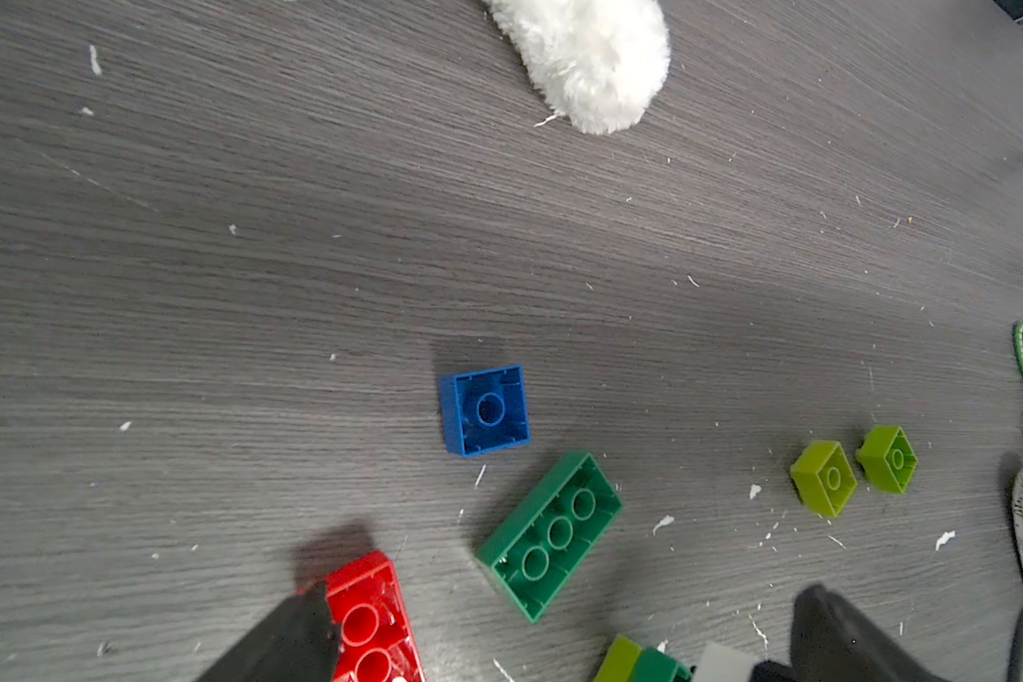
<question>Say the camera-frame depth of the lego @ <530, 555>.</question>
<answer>237 millimeters</answer>
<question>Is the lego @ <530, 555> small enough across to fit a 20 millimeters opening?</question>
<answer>no</answer>
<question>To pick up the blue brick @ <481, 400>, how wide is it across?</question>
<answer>36 millimeters</answer>
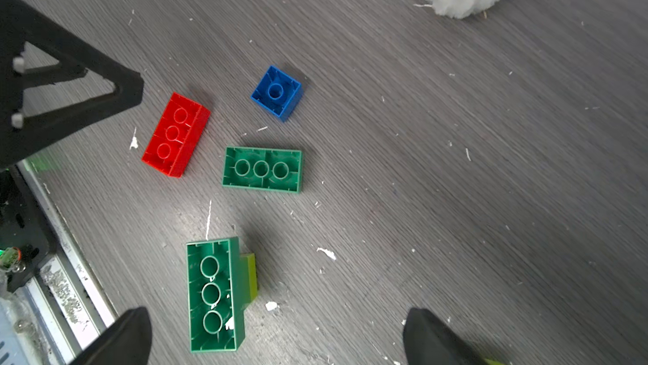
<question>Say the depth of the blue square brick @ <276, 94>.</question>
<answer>256 millimeters</answer>
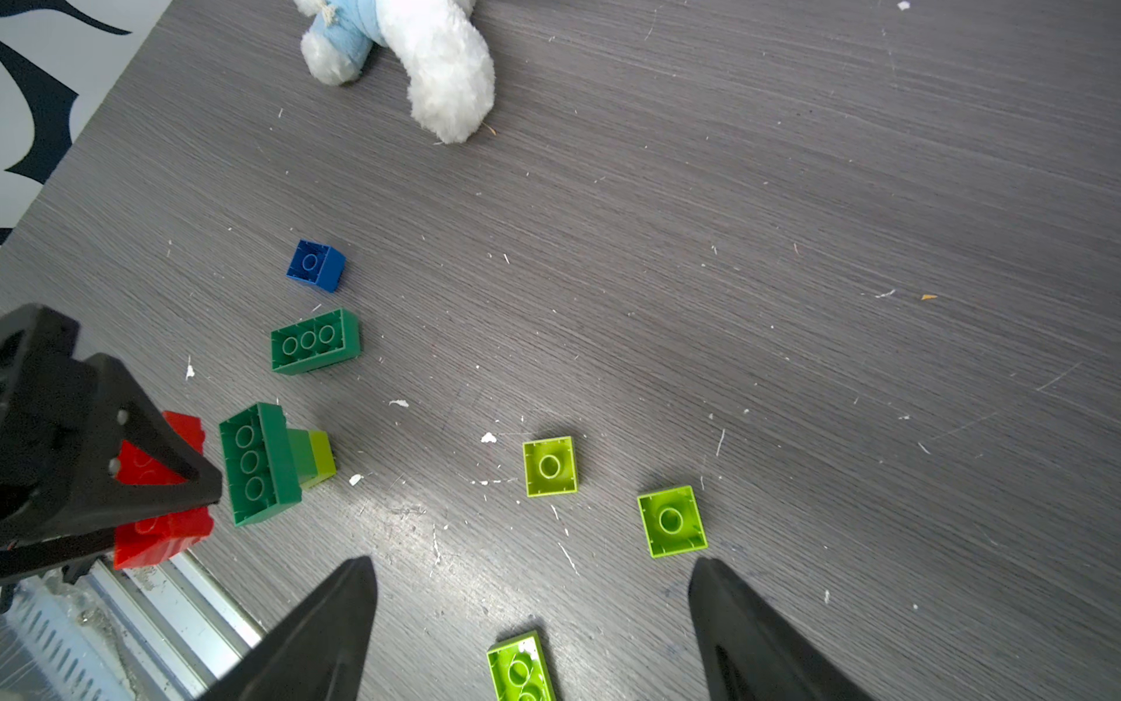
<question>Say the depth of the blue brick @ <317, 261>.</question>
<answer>315 millimeters</answer>
